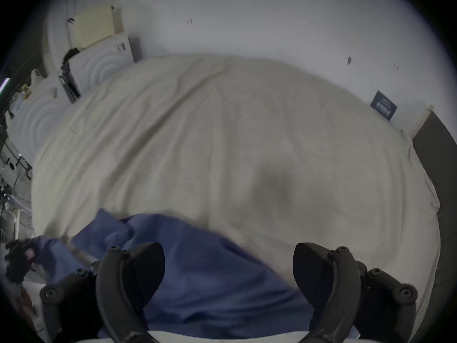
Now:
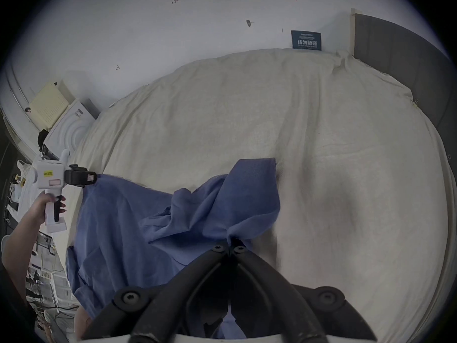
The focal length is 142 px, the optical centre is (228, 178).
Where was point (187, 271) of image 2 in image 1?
on the gripper
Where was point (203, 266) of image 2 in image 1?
on the gripper
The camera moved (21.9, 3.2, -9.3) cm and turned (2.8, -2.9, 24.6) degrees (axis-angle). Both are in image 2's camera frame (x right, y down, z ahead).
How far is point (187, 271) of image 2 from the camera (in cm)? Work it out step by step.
Same point in image 1: it moves with the camera, so can't triangulate
Depth ≈ 6.3 cm
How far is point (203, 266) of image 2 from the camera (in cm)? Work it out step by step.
Same point in image 1: it moves with the camera, so can't triangulate
Depth ≈ 6.9 cm
